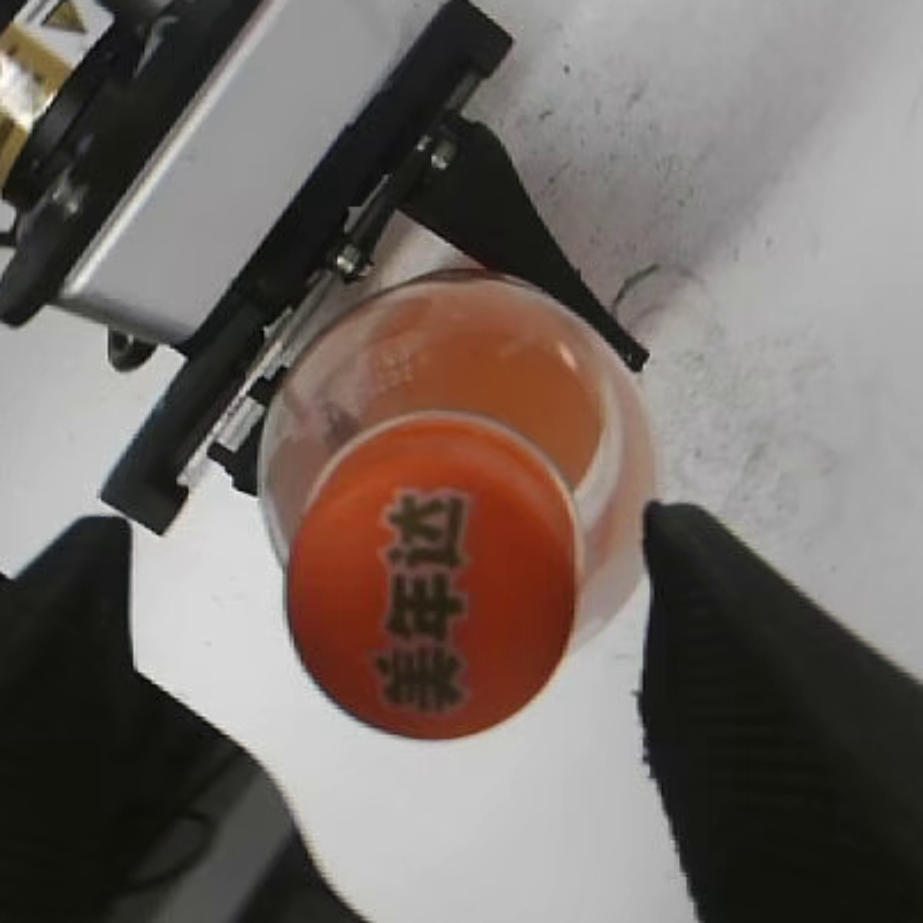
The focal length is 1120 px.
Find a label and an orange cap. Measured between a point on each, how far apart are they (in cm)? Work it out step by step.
Label: at (60, 24), depth ≈ 22.5 cm
Orange cap: at (432, 563), depth ≈ 10.7 cm
Offset in the image plane ≈ 11.2 cm
Depth offset = 22.5 - 10.7 = 11.8 cm
Straight-line distance = √(offset in the image plane² + depth offset²) = √(11.2² + 11.8²) = 16.3 cm
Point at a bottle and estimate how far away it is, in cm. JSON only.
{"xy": [458, 467], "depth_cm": 10.8}
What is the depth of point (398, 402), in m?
0.139
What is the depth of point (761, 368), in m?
0.330
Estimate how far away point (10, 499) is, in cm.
36.3
